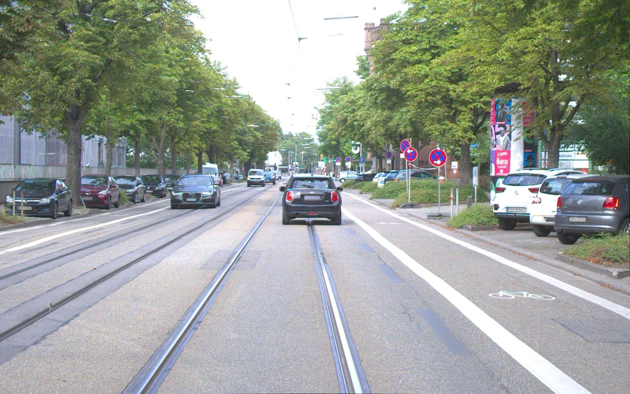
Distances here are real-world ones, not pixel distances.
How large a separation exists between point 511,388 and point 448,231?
22059 millimetres

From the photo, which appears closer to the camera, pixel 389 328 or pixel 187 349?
pixel 187 349

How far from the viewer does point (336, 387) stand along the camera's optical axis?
7995 mm

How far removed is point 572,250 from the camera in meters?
22.2

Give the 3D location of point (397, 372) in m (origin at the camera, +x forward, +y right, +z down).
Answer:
(8.58, 0.65, 1.36)

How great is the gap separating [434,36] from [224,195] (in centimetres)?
1225

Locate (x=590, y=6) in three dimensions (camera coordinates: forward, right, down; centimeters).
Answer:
(3037, 749, -499)

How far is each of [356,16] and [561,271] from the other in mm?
36189

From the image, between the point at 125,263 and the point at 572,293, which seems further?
the point at 125,263

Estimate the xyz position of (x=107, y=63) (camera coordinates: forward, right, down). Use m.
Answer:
(41.50, -7.57, -4.74)

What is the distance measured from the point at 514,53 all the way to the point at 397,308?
827 inches

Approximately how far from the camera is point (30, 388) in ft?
25.5

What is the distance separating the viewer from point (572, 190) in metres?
23.4

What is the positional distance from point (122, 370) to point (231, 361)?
0.89 metres

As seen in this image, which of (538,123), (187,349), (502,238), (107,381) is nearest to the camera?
(107,381)

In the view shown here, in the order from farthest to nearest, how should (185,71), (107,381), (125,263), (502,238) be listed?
(185,71) > (502,238) > (125,263) > (107,381)

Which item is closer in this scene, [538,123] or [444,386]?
[444,386]

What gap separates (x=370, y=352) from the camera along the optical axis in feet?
31.3

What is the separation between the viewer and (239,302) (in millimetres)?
12907

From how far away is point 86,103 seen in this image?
134 ft

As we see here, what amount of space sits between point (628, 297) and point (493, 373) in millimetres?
6227

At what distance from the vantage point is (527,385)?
26.7ft

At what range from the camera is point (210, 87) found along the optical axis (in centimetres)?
7358
